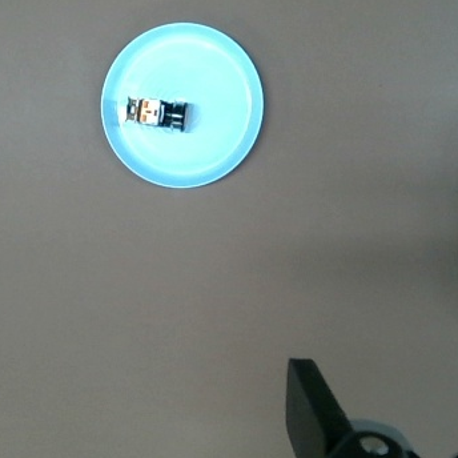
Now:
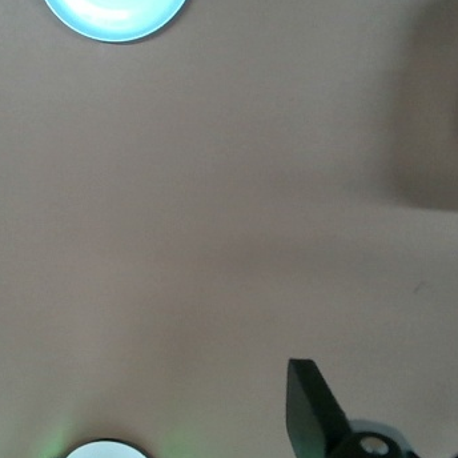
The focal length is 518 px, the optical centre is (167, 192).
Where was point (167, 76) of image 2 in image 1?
[244, 213]
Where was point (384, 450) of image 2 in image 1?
on the gripper
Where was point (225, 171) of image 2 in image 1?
[316, 303]
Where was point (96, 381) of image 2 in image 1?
out of view
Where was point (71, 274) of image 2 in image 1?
[165, 420]
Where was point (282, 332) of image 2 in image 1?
out of view
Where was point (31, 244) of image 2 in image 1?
[122, 391]
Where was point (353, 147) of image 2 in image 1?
[455, 267]
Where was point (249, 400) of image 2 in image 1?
out of view
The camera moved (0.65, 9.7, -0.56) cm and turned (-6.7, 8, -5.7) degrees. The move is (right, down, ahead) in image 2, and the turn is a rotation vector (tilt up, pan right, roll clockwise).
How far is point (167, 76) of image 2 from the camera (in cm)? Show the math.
In image 1: (244, 213)
Lens distortion: small
With the camera's turn undone = (244, 213) rotated by (6.7, -8, 5.7) degrees = (172, 156)
Shift in y = 156 - 76 = 80 px
Pixels from centre = 156 - 192 = -36 px
Depth = (focal length * move down - pixels from centre * move ahead) / shift = (518 * 9.7 - (-36) * (-0.56)) / 80 = (5024.6 - 20.16) / 80 = 5004.44 / 80 = 62.6 cm
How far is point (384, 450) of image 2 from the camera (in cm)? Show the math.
In image 1: it moves with the camera, so can't triangulate
Depth ≈ 10.2 cm
